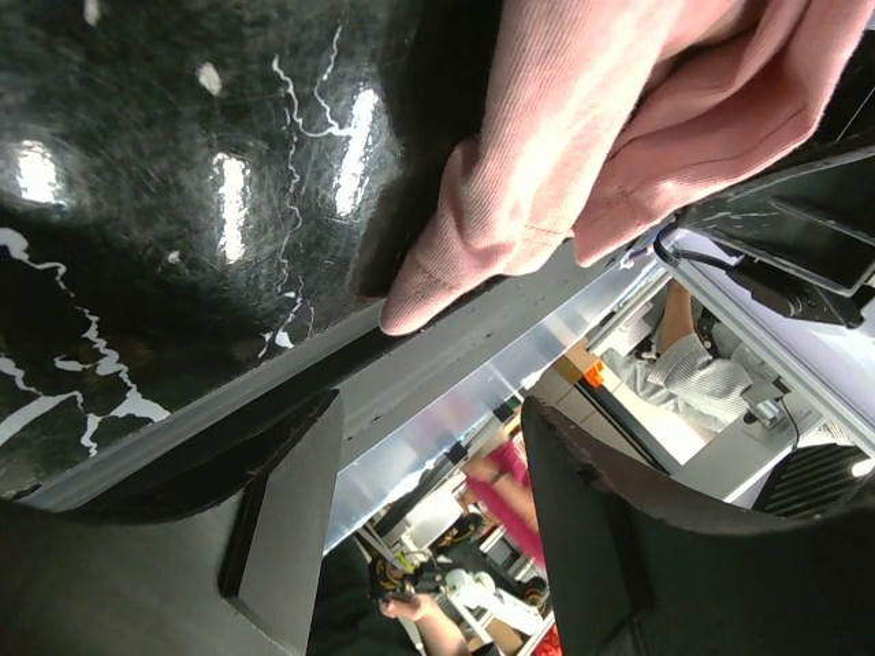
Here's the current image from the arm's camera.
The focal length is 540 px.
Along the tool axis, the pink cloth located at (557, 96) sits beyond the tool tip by 0.3 inches.
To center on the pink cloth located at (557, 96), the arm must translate right.
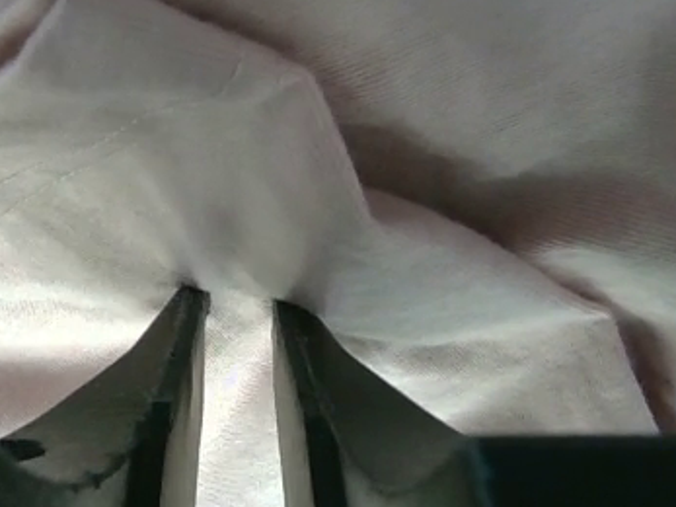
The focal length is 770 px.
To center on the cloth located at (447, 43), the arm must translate right.
